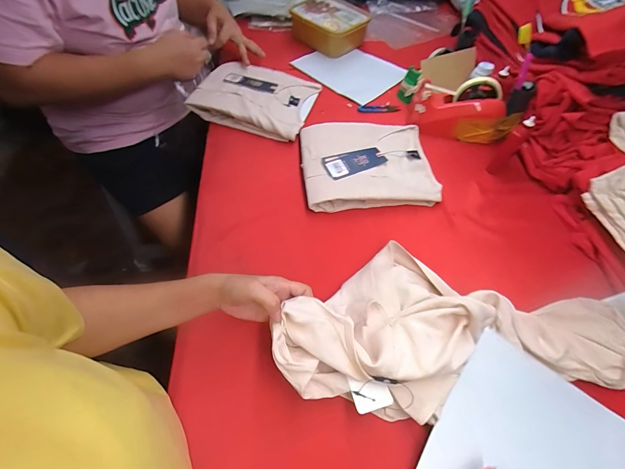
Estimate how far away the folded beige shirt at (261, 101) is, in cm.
68.5
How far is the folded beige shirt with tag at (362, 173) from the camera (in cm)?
59.4
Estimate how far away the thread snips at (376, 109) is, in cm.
71.8
